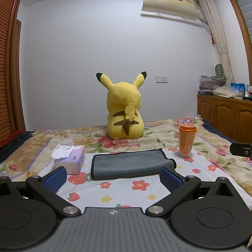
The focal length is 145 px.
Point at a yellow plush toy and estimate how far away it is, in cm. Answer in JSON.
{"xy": [124, 108], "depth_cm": 85.6}
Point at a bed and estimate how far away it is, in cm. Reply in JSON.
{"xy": [209, 174], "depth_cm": 41.8}
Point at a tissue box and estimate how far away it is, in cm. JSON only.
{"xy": [72, 159], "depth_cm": 48.9}
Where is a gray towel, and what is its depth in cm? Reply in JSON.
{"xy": [130, 162], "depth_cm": 54.8}
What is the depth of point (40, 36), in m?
1.48
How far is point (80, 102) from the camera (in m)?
1.81
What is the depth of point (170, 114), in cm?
193.4
